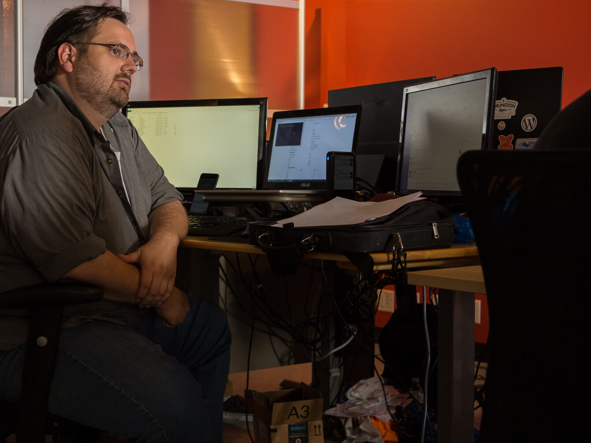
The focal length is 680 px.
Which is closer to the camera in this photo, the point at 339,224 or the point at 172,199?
the point at 339,224

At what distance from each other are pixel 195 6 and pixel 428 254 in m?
2.30

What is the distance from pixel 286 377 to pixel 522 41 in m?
1.97

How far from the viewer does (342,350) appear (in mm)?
2607

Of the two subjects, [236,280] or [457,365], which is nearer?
[457,365]

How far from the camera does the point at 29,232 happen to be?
1372 millimetres

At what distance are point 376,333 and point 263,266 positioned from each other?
1.20 metres

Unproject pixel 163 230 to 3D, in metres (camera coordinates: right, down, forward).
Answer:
(-0.34, 0.02, 1.77)

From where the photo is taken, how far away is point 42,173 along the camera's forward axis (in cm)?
141

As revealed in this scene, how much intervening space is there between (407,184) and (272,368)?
1393 millimetres

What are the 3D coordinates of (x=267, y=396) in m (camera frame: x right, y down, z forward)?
(-0.09, 0.59, 2.31)

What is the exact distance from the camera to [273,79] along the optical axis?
361cm

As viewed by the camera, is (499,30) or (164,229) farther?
(499,30)

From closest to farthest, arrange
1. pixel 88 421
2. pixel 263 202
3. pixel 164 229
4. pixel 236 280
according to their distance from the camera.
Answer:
pixel 88 421
pixel 164 229
pixel 263 202
pixel 236 280

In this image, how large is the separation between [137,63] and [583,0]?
2179 mm

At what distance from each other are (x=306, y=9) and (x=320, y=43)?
0.91ft

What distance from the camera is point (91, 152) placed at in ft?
5.13

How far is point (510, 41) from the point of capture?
3.40m

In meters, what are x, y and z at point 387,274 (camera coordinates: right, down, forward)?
(0.20, 0.12, 1.51)

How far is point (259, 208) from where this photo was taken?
8.41 ft

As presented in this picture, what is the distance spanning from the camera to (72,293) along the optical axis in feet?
4.30

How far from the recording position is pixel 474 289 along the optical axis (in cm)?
119

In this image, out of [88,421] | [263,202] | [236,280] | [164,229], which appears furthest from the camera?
[236,280]
